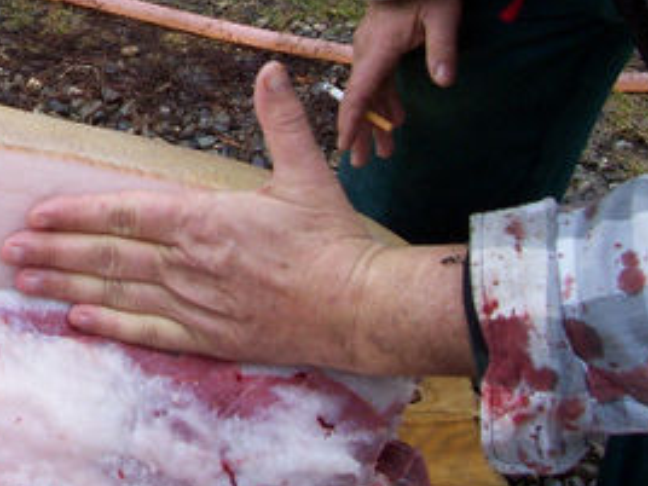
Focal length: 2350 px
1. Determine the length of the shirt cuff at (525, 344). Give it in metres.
0.120 m
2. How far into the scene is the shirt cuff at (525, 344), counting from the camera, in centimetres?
106.7 cm
